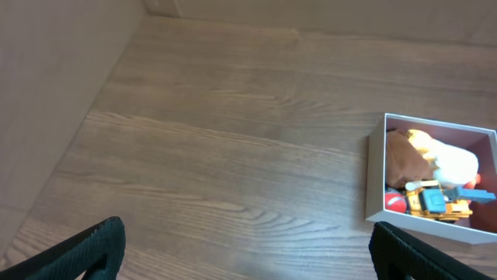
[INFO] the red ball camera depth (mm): 442
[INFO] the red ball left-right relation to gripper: right
